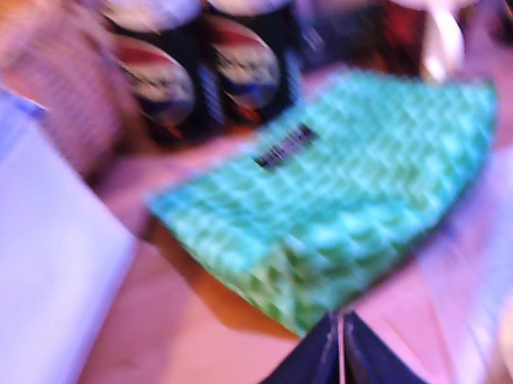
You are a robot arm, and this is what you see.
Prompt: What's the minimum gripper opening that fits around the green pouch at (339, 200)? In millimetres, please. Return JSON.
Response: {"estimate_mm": 219}

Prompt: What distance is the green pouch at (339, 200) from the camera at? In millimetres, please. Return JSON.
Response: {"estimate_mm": 327}

